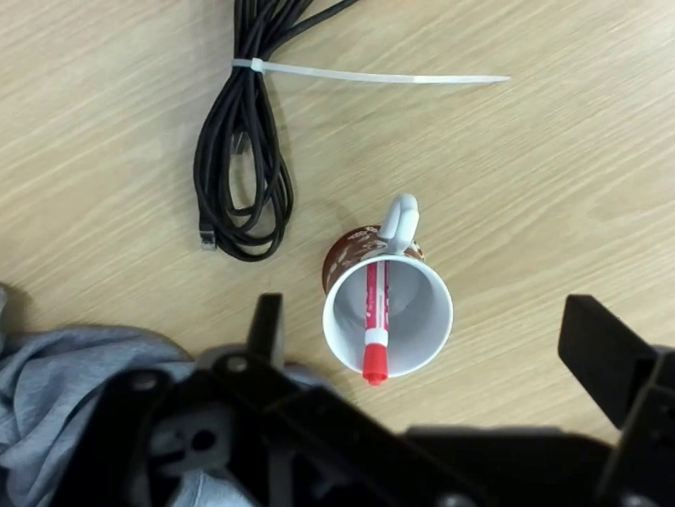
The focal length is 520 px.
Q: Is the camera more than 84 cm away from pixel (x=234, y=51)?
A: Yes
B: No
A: B
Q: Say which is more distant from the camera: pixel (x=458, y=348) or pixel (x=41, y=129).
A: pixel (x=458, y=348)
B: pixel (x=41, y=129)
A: A
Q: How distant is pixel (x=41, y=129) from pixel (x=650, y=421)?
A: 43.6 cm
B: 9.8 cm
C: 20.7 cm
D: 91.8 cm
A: A
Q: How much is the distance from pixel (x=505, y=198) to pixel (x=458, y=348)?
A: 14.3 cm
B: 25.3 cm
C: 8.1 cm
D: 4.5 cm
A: A
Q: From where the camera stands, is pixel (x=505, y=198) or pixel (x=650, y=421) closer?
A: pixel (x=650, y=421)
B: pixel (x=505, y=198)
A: A
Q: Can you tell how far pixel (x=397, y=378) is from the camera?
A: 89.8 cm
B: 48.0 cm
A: B
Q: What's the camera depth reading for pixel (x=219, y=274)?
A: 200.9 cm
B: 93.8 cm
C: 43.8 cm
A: C
